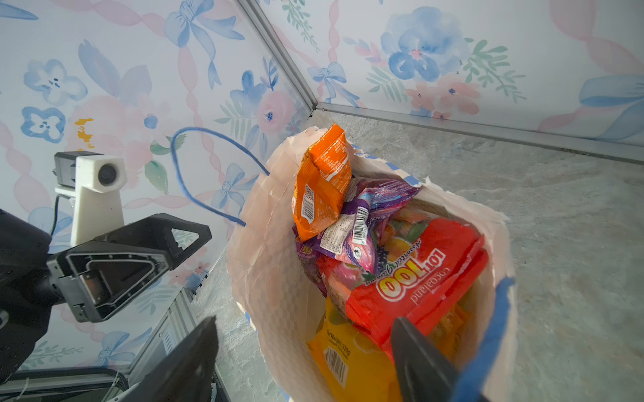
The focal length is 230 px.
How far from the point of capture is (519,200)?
14.37 inches

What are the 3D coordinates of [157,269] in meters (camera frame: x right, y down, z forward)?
(-0.142, 0.061, 0.214)

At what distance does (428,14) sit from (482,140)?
23.4cm

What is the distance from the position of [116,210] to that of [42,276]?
93 millimetres

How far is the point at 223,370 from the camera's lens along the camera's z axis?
20.81 inches

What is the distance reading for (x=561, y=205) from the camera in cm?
33.6

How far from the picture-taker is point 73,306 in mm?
201

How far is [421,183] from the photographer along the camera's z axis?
0.515 ft

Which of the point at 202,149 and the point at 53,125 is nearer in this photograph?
the point at 53,125

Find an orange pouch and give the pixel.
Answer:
(321, 188)

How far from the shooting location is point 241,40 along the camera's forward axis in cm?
60.3

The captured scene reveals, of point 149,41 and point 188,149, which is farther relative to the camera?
point 188,149

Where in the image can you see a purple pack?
(369, 216)

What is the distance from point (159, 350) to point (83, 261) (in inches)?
25.73

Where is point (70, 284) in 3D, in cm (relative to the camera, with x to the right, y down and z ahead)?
(-20.6, 6.7, 19.5)

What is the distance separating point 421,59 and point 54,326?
3.283ft

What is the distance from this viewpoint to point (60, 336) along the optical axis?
561mm

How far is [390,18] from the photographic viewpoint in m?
0.406

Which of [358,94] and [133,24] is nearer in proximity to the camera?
[133,24]
